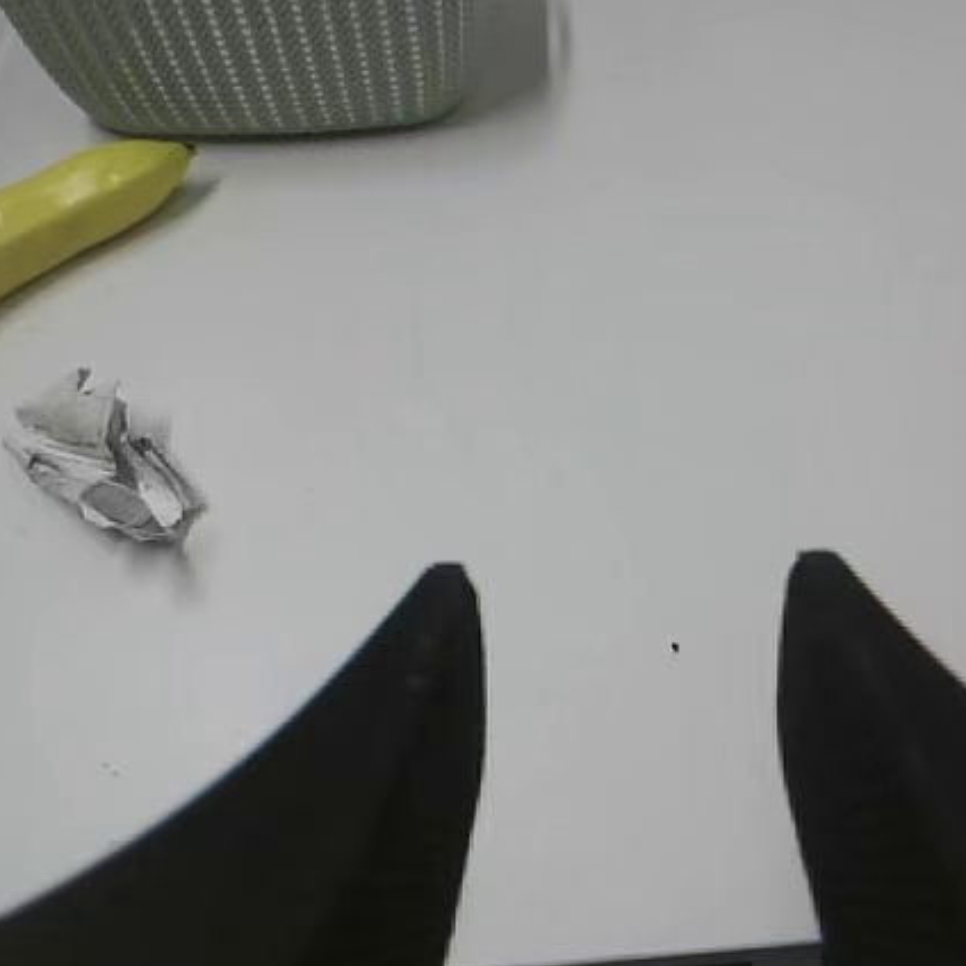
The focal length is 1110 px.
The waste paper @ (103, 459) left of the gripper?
Yes

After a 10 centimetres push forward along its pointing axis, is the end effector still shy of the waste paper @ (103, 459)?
Yes

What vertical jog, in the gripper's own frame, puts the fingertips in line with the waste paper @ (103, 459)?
10.8 centimetres down

